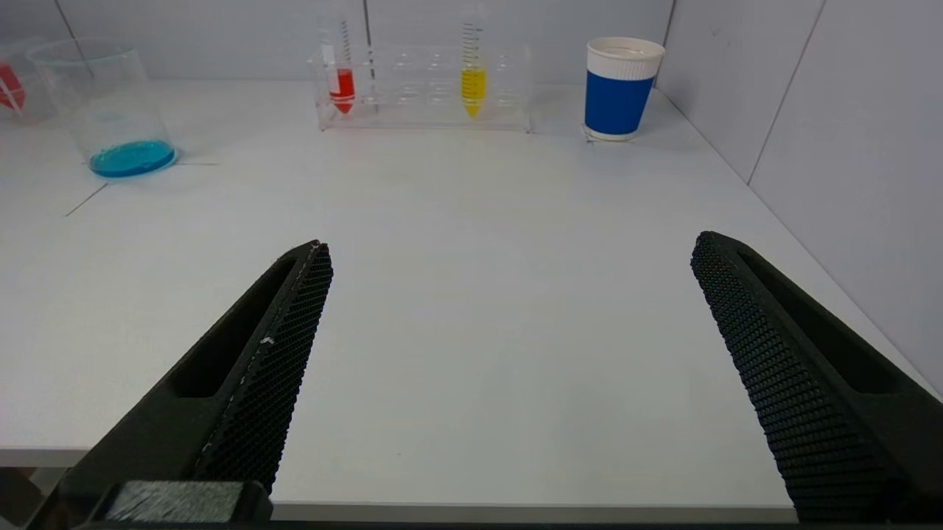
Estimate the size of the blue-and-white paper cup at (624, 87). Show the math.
True span: about 11.0 cm
Edge pixels: (622, 139), (626, 37)
Apparent span = sqrt((626 - 622)^2 + (139 - 37)^2) = 102 px
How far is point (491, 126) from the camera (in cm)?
54.4
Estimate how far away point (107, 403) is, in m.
0.253
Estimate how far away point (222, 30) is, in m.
0.636
